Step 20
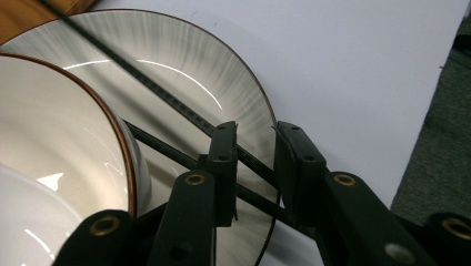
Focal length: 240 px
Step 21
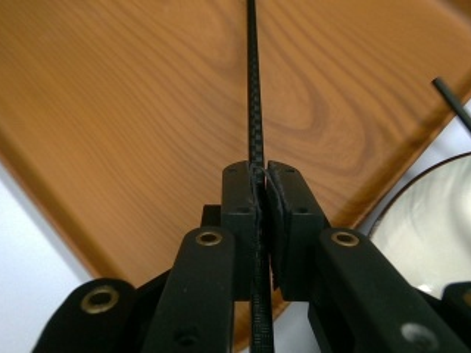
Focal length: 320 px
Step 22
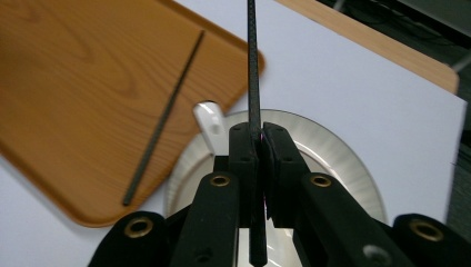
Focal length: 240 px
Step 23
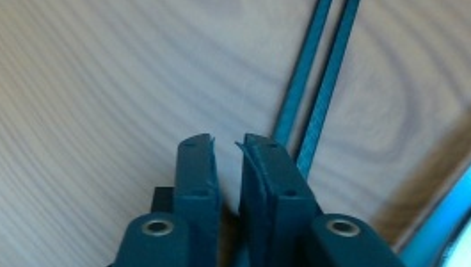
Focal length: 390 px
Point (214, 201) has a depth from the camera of 8 cm.
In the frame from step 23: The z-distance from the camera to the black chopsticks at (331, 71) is 14 cm.
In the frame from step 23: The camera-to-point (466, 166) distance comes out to 13 cm.
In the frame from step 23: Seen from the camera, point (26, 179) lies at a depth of 11 cm.
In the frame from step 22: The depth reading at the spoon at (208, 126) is 16 cm.
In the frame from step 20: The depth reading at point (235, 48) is 17 cm.
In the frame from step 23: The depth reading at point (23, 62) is 12 cm.
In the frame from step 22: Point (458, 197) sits 102 cm from the camera.
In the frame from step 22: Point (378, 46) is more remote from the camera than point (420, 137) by 11 cm.
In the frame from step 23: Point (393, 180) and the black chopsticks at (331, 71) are 4 cm apart.
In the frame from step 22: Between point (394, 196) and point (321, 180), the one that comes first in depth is point (321, 180).
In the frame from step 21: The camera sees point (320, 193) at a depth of 16 cm.
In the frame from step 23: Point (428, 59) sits 15 cm from the camera.
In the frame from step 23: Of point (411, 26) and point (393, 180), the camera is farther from point (411, 26).
